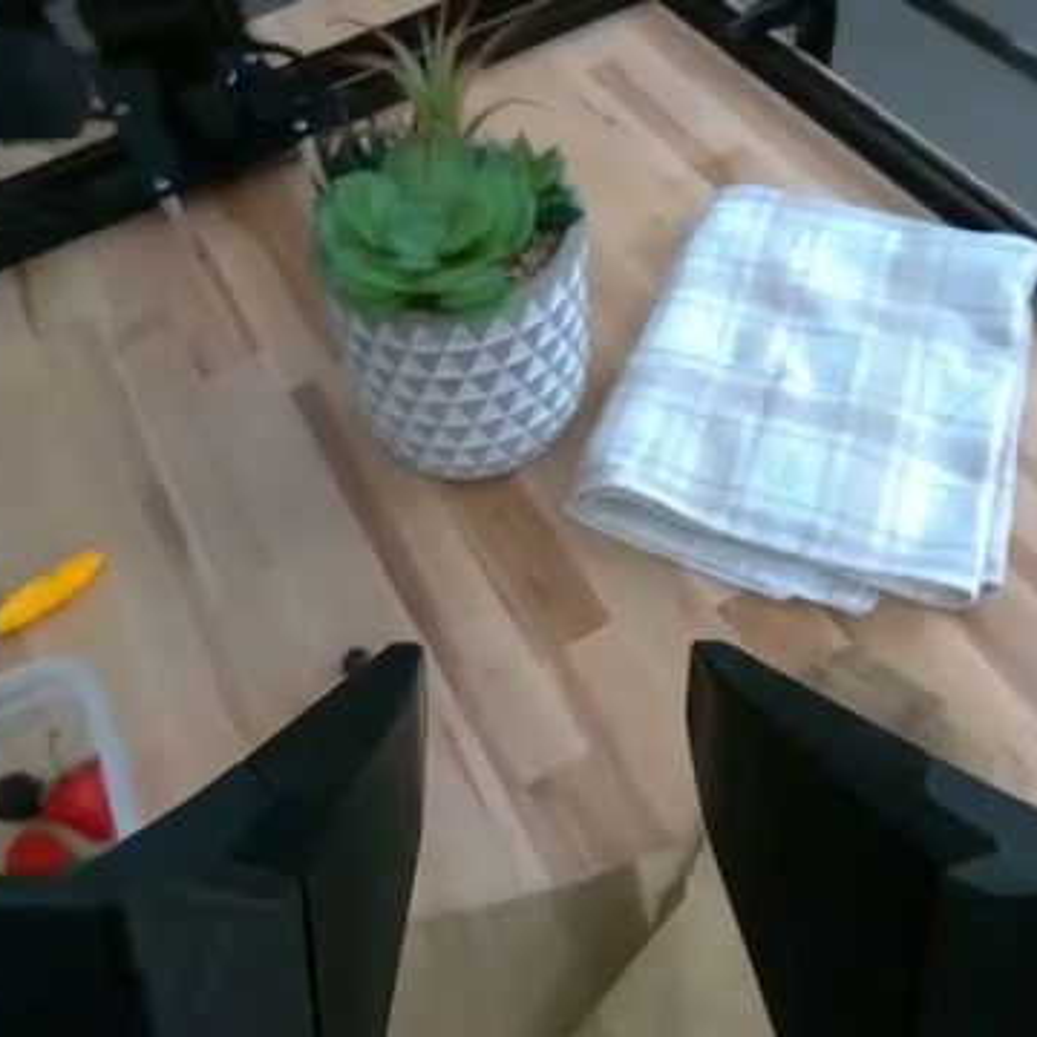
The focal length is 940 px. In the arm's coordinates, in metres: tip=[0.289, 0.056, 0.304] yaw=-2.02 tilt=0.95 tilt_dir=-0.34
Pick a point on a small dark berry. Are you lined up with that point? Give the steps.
Small dark berry: at (18, 787)
Going straight down, the gripper lands at: (630, 1000)
Offset right in the image ≈ -0.268 m
Offset up in the image ≈ 0.086 m
Image right, in the arm's axes = (cos(yaw), sin(yaw)) = (cos(-2.02), sin(-2.02)) = (-0.434, -0.901)
Image up, in the arm's axes = (-sin(yaw), cos(yaw)) = (0.901, -0.434)
Move = offset right * image right + offset up * image up = -0.268 * (-0.434, -0.901) + 0.086 * (0.901, -0.434) = (0.194, 0.204) m
New position = tip + move = (0.289, 0.056) + (0.194, 0.204) = (0.483, 0.260) m
Distance to move = sqrt(0.194^2 + 0.204^2) = 0.282 m
Lined up (within 0.02 m)? 0.282 >= 0.02, so no
